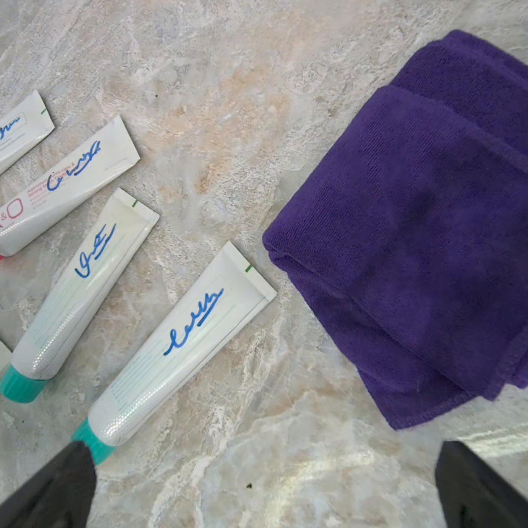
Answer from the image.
Q: To line up the gripper with the toothpaste tube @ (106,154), which way, right or left, should the toothpaste tube be moved in the camera's view?
1) right 2) left
A: 1
Q: Suppose another picture is butted against this photo's left edge. Is the toothpaste tube nearer that shared border than the opposite edge?
1) no 2) yes
A: 2
Q: Which half of the photo could you skip when looking for the part of the purple cloth @ (450,253), right or left?
1) right 2) left
A: 2
Q: Counting pixel columns from the left edge, does the purple cloth @ (450,253) come after the middle column?
1) no 2) yes
A: 2
